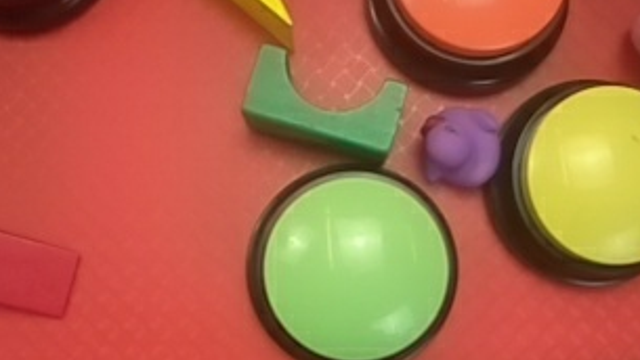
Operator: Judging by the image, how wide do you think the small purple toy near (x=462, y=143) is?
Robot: Around 3.1 cm
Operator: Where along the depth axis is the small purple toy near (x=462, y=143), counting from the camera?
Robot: Around 27.0 cm
